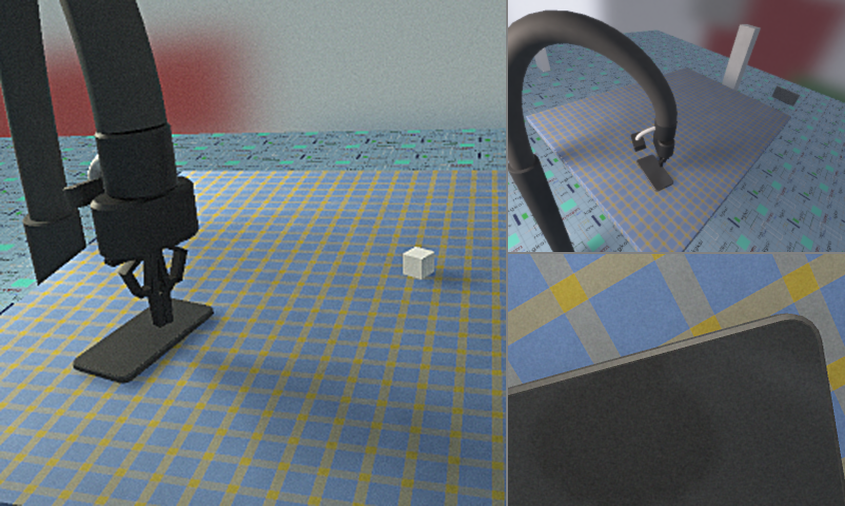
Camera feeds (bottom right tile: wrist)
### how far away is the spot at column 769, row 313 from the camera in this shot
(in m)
0.15 metres

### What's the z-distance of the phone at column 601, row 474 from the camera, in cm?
14 centimetres

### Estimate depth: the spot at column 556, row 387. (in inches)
5 inches

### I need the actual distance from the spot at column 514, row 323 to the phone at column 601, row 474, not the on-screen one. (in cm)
5 centimetres

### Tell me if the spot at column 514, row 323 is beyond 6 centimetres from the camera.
yes

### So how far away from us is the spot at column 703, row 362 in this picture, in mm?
138 millimetres

